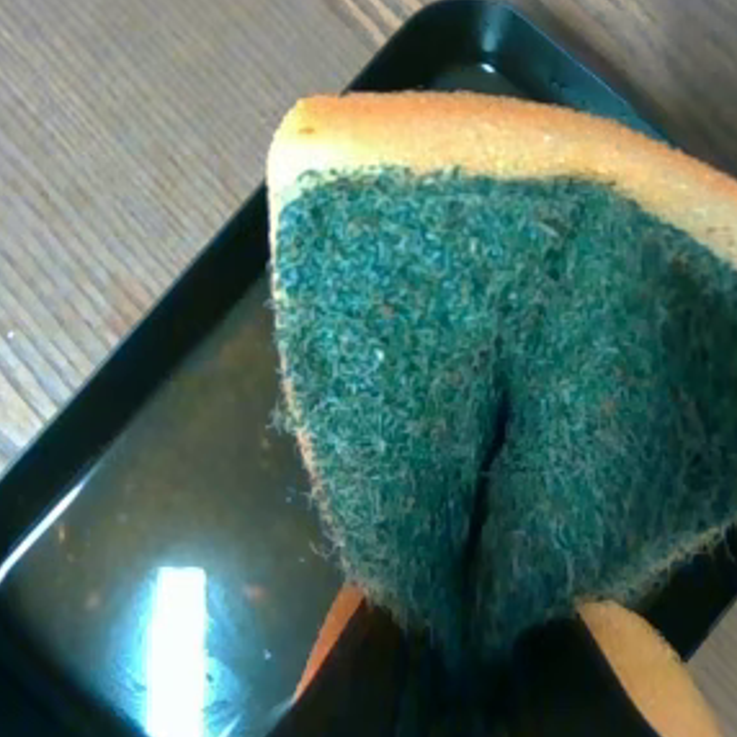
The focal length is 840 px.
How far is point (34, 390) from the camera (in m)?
0.292
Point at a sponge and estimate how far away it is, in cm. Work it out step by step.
Location: (583, 338)
Endpoints: (271, 153), (730, 524)
Size in pixels = sqrt((730 - 271)^2 + (524 - 153)^2) = 590 px
Actual size ≈ 4.9 cm
Depth = focal length * actual size / size in pixels = 840 * 4.9 / 590 = 7.0 cm
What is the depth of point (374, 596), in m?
0.075
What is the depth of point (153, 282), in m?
0.297
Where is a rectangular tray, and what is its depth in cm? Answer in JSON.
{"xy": [109, 609], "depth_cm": 28.1}
